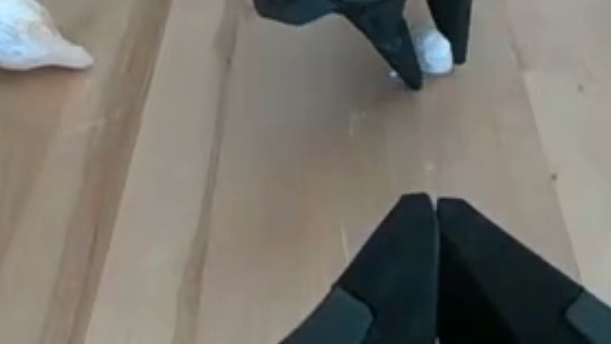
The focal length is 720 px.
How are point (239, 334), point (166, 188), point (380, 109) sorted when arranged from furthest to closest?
point (380, 109) > point (166, 188) > point (239, 334)

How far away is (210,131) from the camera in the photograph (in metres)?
0.417

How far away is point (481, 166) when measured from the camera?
40.3cm

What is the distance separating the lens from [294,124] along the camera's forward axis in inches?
16.57

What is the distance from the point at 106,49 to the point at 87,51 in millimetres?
12

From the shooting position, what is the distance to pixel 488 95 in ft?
1.445

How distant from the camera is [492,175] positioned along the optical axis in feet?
1.306

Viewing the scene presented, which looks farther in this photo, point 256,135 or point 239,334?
point 256,135

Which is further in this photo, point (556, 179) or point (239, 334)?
point (556, 179)

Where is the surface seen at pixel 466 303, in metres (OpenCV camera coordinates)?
(0.018, 0.015, 0.082)

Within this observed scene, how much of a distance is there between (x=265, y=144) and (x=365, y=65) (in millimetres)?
93

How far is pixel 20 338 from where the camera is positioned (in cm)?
33.2

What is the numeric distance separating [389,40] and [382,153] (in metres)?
0.067

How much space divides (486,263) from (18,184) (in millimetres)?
351

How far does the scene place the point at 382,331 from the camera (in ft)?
0.217

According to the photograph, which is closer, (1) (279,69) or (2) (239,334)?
(2) (239,334)

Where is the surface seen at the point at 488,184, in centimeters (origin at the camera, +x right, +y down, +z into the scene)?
(10.2, 0.6, 39.4)

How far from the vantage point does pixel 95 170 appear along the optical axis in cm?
39.6

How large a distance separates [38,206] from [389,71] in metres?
0.218

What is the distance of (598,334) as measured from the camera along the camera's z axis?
0.065 metres

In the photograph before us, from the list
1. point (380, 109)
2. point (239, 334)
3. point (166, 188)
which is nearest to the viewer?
point (239, 334)

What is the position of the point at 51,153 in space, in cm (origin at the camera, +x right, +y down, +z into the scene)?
(-13.6, -1.1, 40.3)

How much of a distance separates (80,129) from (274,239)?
0.133 meters
